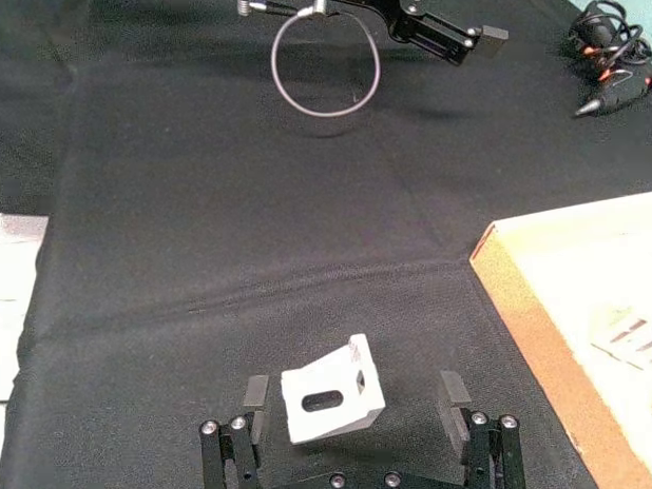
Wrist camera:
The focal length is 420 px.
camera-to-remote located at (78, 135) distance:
not visible
